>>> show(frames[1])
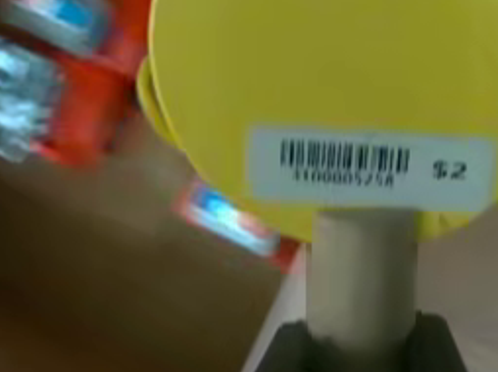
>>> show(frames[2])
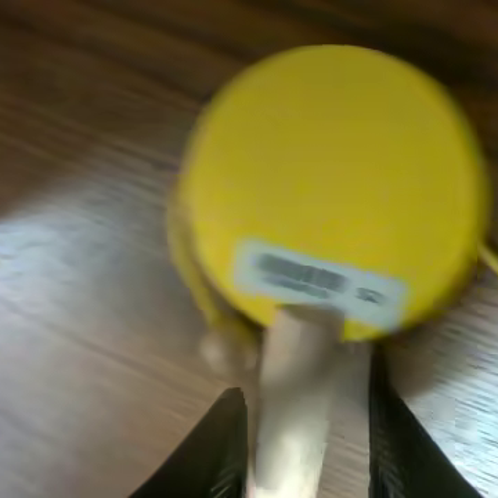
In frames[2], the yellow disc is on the right.
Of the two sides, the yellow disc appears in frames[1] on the right.
